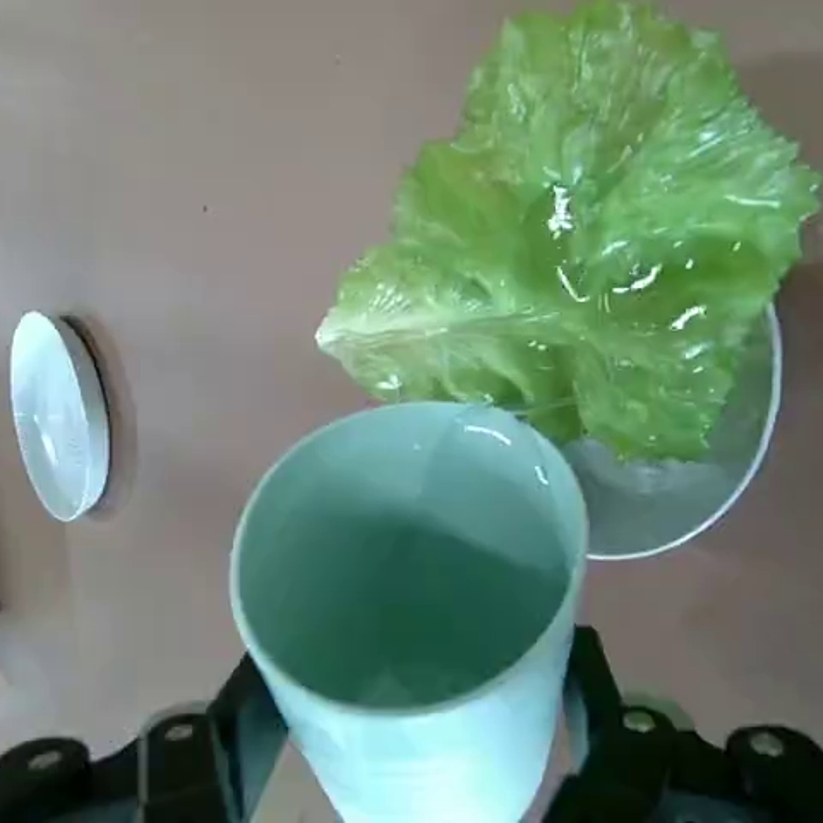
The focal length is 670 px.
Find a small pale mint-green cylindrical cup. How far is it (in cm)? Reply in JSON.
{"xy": [405, 609], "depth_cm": 17.0}
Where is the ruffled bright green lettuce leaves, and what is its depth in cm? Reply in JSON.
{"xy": [585, 300], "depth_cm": 19.0}
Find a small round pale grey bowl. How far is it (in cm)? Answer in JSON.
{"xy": [690, 498], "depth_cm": 19.0}
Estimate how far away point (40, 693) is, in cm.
79.3
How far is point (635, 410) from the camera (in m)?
0.187
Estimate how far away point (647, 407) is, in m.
0.183
